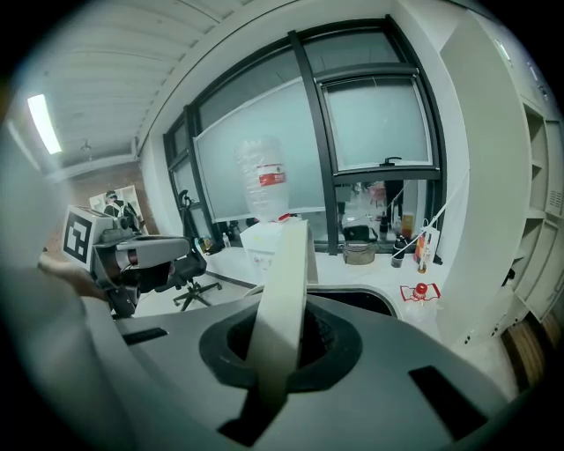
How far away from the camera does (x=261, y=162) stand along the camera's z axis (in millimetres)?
616

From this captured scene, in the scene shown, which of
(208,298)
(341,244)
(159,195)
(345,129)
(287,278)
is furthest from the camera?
(159,195)

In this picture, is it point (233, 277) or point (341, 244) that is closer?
point (341, 244)

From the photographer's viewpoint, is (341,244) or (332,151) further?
(341,244)

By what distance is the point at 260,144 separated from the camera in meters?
0.584

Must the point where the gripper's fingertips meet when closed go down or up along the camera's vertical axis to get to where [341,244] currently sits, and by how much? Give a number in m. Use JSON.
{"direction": "down", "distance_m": 0.107}

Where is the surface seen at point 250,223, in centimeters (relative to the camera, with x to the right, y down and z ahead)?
(-40.7, -5.1, 163.7)

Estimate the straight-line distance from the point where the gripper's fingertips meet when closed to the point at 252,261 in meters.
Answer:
0.765

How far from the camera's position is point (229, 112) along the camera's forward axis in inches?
47.92

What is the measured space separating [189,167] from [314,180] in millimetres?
2001

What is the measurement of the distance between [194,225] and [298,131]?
242.5cm

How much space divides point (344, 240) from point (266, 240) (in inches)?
36.25

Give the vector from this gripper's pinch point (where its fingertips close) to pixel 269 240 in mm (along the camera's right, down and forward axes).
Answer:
(-67, 17, 586)

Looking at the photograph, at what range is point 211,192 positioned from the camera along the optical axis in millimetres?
1746

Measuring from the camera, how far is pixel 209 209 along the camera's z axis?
184.6cm

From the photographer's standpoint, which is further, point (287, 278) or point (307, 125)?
point (307, 125)

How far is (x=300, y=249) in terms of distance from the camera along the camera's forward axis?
0.332 ft

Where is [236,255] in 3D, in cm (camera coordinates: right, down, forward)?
(-58.2, 34.3, 159.8)

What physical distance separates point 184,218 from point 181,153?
4.921 feet

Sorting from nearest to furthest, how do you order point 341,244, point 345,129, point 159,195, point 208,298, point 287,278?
point 287,278
point 345,129
point 341,244
point 208,298
point 159,195

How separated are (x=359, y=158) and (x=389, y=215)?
1.998 feet

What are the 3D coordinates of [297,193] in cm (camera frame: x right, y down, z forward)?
(12.9, -31.6, 121.3)

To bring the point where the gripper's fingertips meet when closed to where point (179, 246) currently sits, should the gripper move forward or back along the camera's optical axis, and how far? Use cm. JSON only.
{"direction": "forward", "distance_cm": 5.4}

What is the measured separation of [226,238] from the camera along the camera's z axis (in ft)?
5.903

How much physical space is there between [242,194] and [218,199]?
0.472 m

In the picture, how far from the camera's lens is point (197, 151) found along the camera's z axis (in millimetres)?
1601

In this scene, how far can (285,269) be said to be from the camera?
91 millimetres
